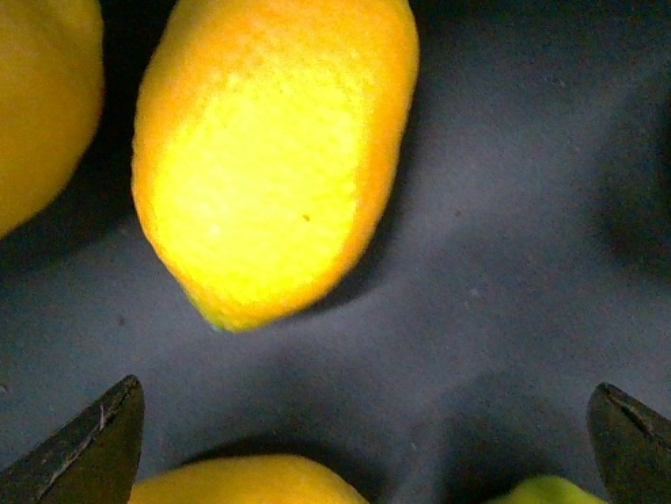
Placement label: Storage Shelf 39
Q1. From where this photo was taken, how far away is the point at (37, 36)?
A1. 110 mm

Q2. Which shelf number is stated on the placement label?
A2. The label states shelf number 39.

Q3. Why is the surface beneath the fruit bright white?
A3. It is not white; it is dark grey.

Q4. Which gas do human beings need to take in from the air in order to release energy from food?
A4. Human beings need to take in oxygen.

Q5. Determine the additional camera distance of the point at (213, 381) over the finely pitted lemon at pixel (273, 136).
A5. 51 mm

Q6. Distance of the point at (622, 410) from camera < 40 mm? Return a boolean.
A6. false

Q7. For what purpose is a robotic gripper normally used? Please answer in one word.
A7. Grasping

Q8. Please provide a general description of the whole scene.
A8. Several rounded, yellow, fruit-like objects lie on a dark surface, and one near the top is brightly lit. A partly visible green object appears at the bottom edge. Two dark gripper tips extend into view from the lower left and lower right.

